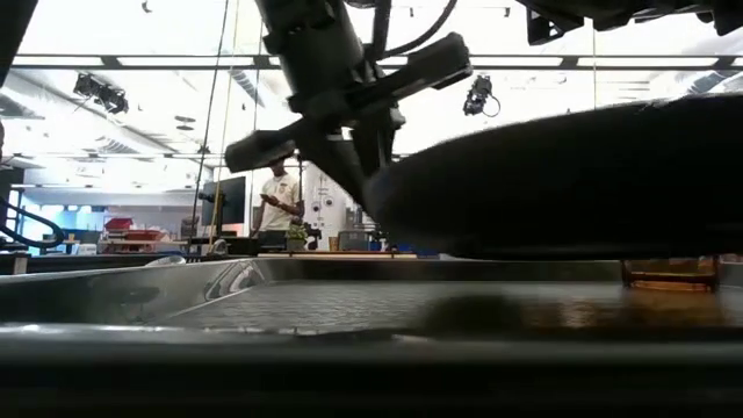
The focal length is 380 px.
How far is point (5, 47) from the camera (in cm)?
36.7
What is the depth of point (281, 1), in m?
0.240
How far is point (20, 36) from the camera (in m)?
0.373
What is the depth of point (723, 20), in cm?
32.3
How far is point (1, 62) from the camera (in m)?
0.370
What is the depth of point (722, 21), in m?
0.324
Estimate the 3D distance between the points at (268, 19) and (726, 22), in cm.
37.8
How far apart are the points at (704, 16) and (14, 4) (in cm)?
65.9
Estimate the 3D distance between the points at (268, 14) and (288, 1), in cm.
1.8
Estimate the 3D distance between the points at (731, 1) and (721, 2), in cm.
1.0
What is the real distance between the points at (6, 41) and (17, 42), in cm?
0.9
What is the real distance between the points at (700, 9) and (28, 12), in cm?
60.5
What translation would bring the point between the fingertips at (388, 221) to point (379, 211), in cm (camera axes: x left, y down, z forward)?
0.7, -0.7, -0.9
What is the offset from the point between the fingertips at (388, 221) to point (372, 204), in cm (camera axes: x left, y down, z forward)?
1.2, -1.2, -1.1
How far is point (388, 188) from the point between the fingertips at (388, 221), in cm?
2.5
